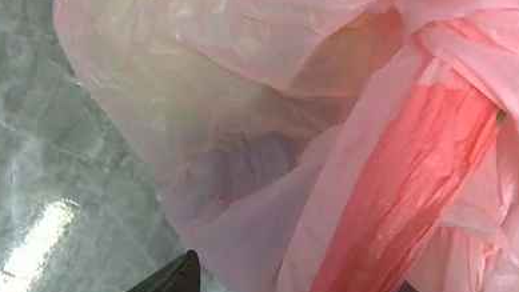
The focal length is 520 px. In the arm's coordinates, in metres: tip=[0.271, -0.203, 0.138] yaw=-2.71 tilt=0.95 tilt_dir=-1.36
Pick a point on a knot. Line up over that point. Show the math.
Knot: pixel (451, 34)
Spot straight below the gripper: (281, 270)
Offset right in the image ~ 0.033 m
Offset up in the image ~ 0.059 m
Image right, in the arm's axes = (cos(yaw), sin(yaw)) = (cos(-2.71), sin(-2.71)) = (-0.908, -0.418)
Image up, in the arm's axes = (-sin(yaw), cos(yaw)) = (0.418, -0.908)
Move = offset right * image right + offset up * image up = 0.033 * (-0.908, -0.418) + 0.059 * (0.418, -0.908) = (-0.005, -0.067) m
Goal = tip + move = (0.271, -0.203) + (-0.005, -0.067) = (0.266, -0.270) m
Length of the move = sqrt((-0.005)**2 + (-0.067)**2) = 0.067 m
Lined up already (within 0.02 m)? 0.067 >= 0.02, so no
